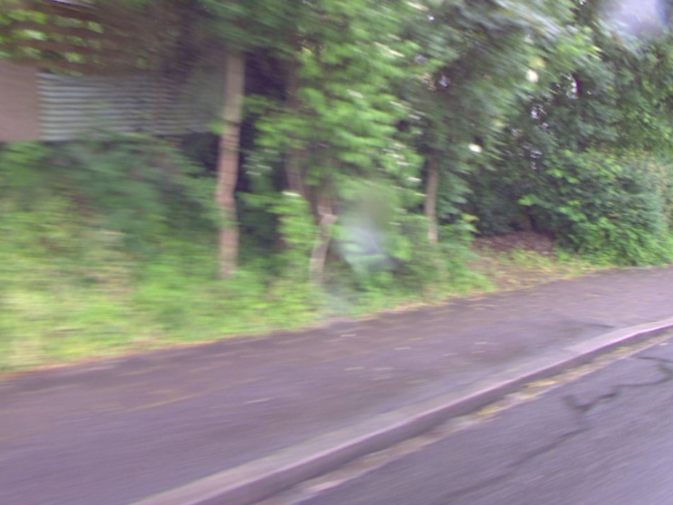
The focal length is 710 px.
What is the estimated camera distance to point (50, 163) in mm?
8848

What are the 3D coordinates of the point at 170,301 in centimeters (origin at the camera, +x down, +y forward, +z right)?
(46, 673, -161)

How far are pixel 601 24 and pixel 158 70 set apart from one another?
8865mm

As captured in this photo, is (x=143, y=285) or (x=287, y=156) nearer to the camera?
(x=143, y=285)

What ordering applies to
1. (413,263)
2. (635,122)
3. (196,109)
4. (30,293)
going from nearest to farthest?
(30,293), (413,263), (196,109), (635,122)

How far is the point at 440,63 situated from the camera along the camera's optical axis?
28.8ft

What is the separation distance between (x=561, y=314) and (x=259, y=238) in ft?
13.1

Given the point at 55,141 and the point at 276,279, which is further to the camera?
the point at 55,141

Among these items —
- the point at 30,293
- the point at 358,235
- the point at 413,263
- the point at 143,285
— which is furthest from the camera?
the point at 413,263

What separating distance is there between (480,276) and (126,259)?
5.32 meters

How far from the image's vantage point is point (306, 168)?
334 inches

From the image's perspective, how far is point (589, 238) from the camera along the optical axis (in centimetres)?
1516

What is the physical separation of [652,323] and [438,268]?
7.90 ft

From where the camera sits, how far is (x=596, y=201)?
14583mm

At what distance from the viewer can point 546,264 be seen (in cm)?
1297

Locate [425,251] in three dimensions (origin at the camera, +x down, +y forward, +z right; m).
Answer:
(-0.02, 8.93, 1.09)

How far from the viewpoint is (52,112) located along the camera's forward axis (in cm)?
874

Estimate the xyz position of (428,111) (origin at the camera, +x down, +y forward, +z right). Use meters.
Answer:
(-1.77, 9.24, 1.18)

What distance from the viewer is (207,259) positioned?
8.81 meters

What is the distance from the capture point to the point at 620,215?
14.2 m

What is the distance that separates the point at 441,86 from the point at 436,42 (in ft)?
6.68

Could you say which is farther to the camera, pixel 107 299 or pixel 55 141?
pixel 55 141

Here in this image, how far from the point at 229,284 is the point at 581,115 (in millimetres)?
9648
